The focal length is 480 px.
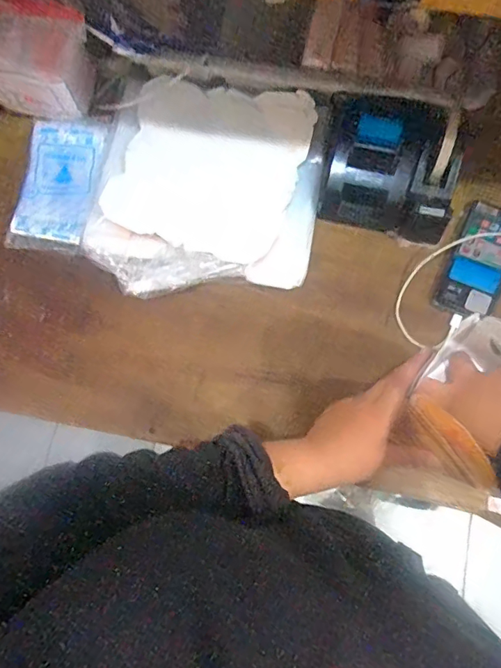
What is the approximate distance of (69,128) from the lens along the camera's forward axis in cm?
69.3

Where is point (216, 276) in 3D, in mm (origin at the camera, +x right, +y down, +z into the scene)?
(-45, -76, 640)

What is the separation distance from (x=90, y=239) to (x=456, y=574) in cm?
118.2

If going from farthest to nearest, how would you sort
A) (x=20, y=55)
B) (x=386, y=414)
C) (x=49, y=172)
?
1. (x=49, y=172)
2. (x=20, y=55)
3. (x=386, y=414)

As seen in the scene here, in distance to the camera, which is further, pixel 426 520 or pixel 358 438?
pixel 426 520

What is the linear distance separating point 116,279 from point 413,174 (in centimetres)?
41.3

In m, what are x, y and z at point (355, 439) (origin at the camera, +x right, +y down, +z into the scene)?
(0.098, 0.098, 0.450)

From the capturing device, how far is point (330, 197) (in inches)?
25.31

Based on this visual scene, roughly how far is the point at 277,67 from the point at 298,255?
255mm

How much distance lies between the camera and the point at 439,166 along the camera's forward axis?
2.034 feet

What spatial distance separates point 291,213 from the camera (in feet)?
2.16

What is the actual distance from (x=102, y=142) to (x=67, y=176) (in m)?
0.07

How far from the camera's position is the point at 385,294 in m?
0.65

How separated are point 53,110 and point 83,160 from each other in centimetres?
7.5

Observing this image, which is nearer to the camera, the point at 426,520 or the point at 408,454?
the point at 408,454

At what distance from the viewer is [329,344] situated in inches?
25.07

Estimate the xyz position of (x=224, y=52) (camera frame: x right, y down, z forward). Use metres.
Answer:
(-0.035, -0.375, 0.645)

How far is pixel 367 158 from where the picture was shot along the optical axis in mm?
629

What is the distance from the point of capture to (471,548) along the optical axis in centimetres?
121.8

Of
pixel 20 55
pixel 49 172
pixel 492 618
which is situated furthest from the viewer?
pixel 492 618

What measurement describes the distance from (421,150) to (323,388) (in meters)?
0.33

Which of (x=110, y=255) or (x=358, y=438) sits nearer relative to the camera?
(x=358, y=438)

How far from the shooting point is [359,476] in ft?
1.44
